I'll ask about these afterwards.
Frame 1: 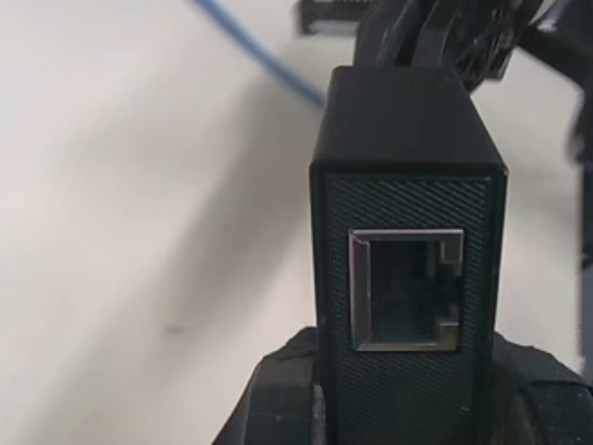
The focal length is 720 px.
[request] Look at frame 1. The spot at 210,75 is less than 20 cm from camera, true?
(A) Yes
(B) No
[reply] B
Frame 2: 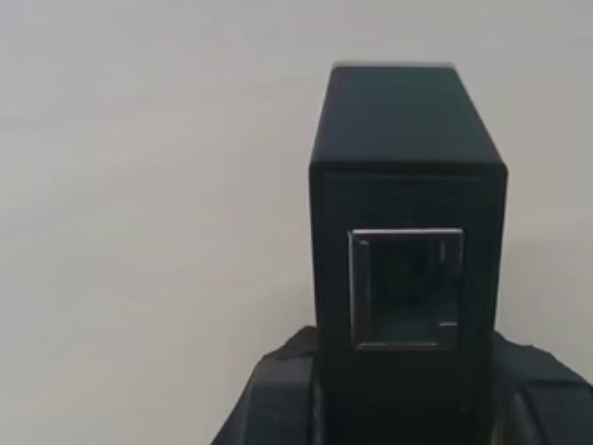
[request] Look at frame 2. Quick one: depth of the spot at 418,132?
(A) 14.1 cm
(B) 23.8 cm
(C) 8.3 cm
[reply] C
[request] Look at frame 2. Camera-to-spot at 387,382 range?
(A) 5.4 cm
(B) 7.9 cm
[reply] B
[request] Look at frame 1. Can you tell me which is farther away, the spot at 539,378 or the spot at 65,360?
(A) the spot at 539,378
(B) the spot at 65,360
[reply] B
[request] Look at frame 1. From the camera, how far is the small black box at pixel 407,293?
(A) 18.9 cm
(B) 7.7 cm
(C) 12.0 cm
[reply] B
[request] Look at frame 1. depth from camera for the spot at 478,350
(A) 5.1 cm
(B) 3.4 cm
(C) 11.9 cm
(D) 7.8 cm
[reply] D
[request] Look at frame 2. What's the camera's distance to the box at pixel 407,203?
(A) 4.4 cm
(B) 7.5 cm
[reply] B
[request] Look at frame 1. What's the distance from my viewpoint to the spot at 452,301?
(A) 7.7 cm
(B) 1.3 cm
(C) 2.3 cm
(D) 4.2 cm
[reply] A
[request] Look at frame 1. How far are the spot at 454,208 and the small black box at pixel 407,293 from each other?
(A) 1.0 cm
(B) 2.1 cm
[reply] A
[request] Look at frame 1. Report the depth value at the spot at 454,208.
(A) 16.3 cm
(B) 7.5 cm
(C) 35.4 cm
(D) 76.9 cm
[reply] B
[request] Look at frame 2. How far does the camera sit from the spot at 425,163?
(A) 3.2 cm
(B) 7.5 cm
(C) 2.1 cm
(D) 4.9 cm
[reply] B
